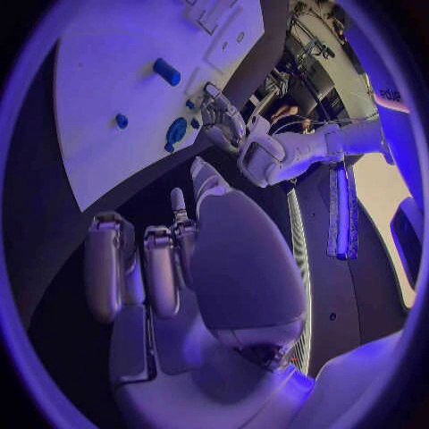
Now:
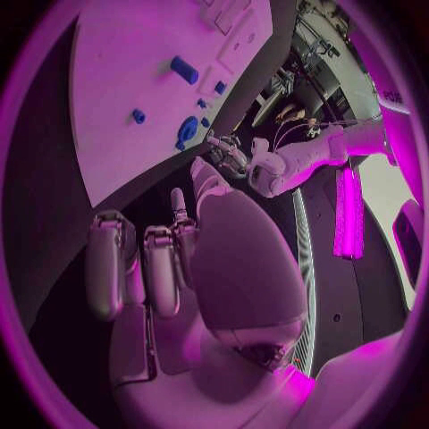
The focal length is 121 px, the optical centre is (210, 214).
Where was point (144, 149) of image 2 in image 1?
[131, 153]
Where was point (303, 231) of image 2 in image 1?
[298, 231]
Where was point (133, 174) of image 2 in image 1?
[121, 178]
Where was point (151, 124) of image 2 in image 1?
[137, 128]
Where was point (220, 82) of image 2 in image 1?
[209, 83]
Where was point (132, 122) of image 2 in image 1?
[115, 127]
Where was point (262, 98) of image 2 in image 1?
[256, 99]
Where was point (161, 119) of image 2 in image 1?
[147, 122]
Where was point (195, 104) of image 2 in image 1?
[183, 105]
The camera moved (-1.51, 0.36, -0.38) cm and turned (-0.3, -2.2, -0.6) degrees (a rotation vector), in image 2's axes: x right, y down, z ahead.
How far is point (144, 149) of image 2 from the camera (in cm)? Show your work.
Same point in image 1: (131, 153)
Lens distortion: too large to triangulate
Depth by eye ≈ 19.5 cm
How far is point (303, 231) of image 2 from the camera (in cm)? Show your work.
Same point in image 1: (298, 231)
Lens distortion: too large to triangulate
Depth by eye ≈ 183.4 cm
